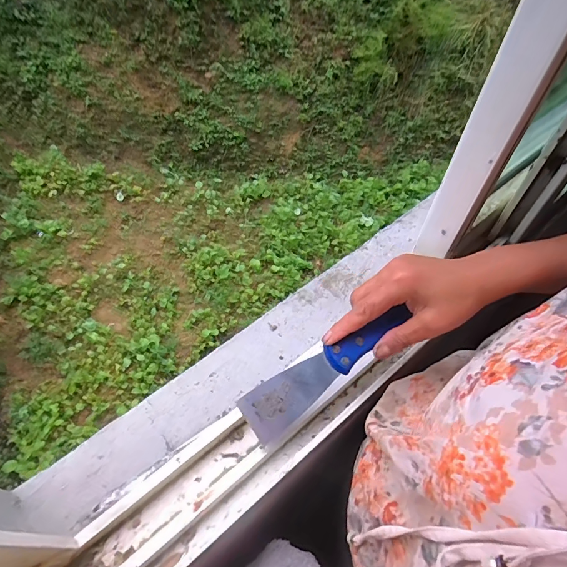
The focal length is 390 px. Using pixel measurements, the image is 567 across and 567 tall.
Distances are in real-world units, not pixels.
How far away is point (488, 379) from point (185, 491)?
0.285 metres

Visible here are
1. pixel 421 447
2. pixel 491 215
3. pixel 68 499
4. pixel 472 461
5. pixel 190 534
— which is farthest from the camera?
pixel 491 215

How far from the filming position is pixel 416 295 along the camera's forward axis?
13.07 inches

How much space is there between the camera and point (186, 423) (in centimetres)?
42.1

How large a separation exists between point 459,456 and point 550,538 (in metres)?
0.054

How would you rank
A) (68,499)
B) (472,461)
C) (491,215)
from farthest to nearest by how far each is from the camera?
(491,215) > (68,499) > (472,461)

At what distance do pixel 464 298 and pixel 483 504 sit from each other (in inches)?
6.56

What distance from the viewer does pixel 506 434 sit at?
210mm

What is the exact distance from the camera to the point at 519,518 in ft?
0.616

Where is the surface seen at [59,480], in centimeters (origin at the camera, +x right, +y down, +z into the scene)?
(-22.5, 19.7, 38.6)

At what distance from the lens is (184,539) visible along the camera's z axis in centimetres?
34.1

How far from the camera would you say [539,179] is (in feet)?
1.465

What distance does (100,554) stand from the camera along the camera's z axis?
335mm

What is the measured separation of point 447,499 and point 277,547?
0.776 feet

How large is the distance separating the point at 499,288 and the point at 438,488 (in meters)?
0.183

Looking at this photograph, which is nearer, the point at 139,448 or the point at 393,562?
the point at 393,562

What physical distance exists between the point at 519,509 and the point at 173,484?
29.4cm

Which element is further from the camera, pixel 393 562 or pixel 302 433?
pixel 302 433

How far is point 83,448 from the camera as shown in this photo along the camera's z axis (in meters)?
0.404

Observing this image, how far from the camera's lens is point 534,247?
13.98 inches

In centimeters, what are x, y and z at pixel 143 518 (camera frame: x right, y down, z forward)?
(-12.8, 21.4, 35.1)

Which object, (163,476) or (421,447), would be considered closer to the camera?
(421,447)

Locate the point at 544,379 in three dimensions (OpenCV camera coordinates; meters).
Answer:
(0.149, 0.055, 0.220)
